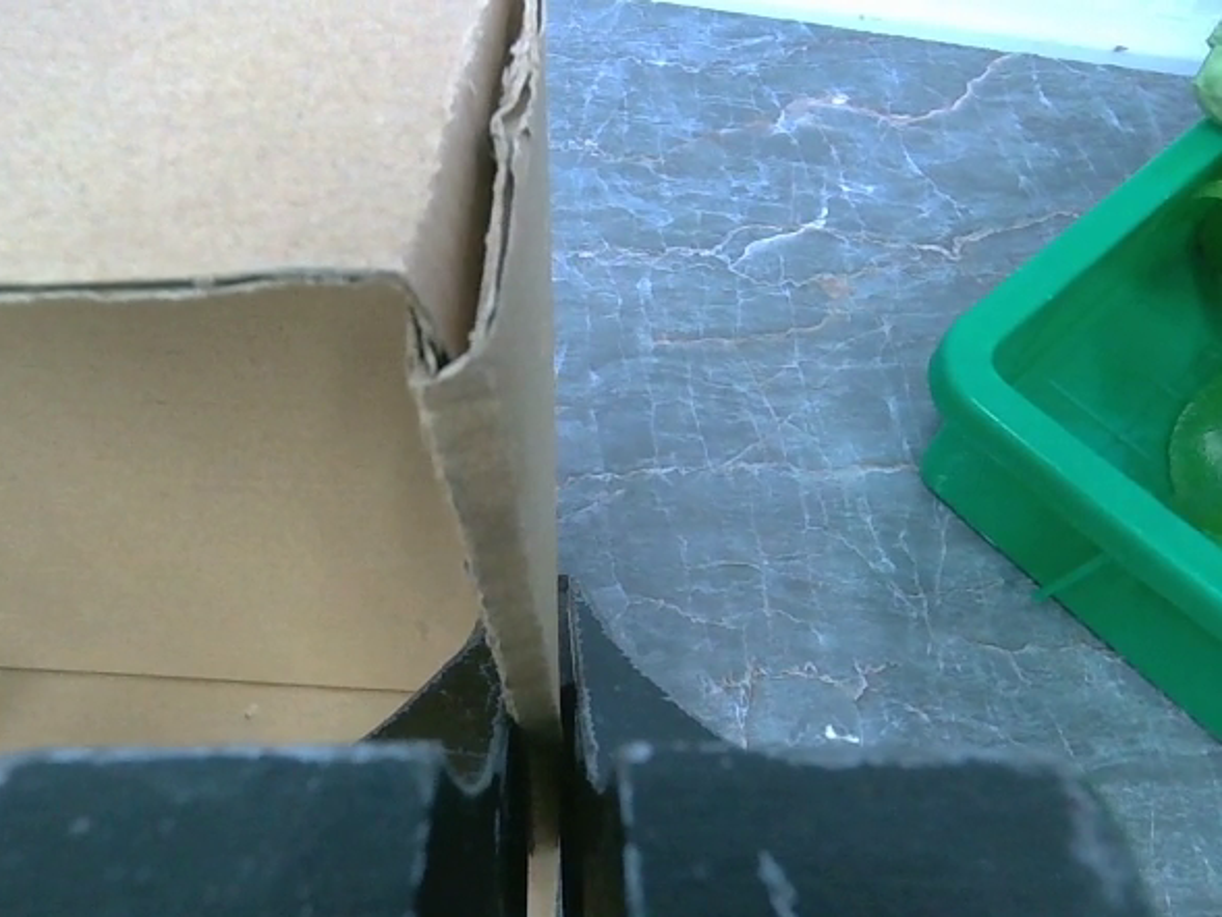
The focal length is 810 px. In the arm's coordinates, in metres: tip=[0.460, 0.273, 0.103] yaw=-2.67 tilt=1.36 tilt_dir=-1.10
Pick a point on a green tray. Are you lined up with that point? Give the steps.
Green tray: pixel (1067, 378)
Spot straight below the gripper: (542, 598)
Offset right in the image: about 0.167 m
Offset up in the image: about 0.099 m
Image right, in the arm's axes = (cos(yaw), sin(yaw)) = (cos(-2.67), sin(-2.67)) = (-0.891, -0.454)
Image up, in the arm's axes = (-sin(yaw), cos(yaw)) = (0.454, -0.891)
Move = offset right * image right + offset up * image up = 0.167 * (-0.891, -0.454) + 0.099 * (0.454, -0.891) = (-0.104, -0.164) m
New position = tip + move = (0.460, 0.273) + (-0.104, -0.164) = (0.356, 0.109) m
Distance to move = sqrt((-0.104)^2 + (-0.164)^2) = 0.194 m
Lined up (within 0.02 m)? 0.194 >= 0.02, so no
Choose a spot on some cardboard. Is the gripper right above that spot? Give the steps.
Cardboard: pixel (210, 461)
Spot straight below the gripper: (542, 598)
Offset right in the image: about -0.063 m
Offset up in the image: about 0.026 m
Image right, in the arm's axes = (cos(yaw), sin(yaw)) = (cos(-2.67), sin(-2.67)) = (-0.891, -0.454)
Image up, in the arm's axes = (-sin(yaw), cos(yaw)) = (0.454, -0.891)
Move = offset right * image right + offset up * image up = -0.063 * (-0.891, -0.454) + 0.026 * (0.454, -0.891) = (0.068, 0.005) m
New position = tip + move = (0.460, 0.273) + (0.068, 0.005) = (0.528, 0.278) m
Distance to move = sqrt(0.068^2 + 0.005^2) = 0.068 m
Lined up (within 0.02 m)? 0.068 >= 0.02, so no
